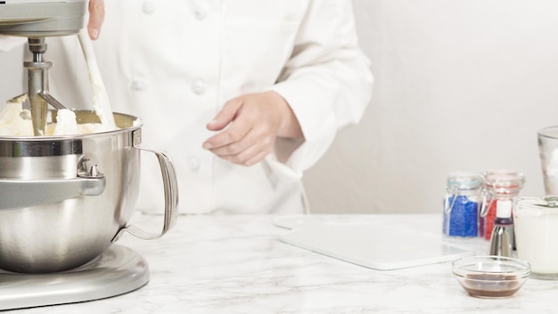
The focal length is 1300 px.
Before I pick it up, is the glass jar with lid at pixel (x=496, y=194) wider than 0.09 metres? Reply YES or NO. -> NO.
What would a ruler say the glass jar with lid at pixel (x=496, y=194) is, lengthwise? -> Somewhere around 0.09 metres.
I want to know how far the white cutting board at pixel (x=374, y=243) is from the camera. -> Around 1.67 metres.
Give the true size of the small glass bowl at pixel (x=491, y=275) along its longest axis. -> I'd put the small glass bowl at pixel (x=491, y=275) at 0.08 metres.
how long the clear glass jar lid at pixel (x=504, y=179) in real life -> It's 0.05 metres long.
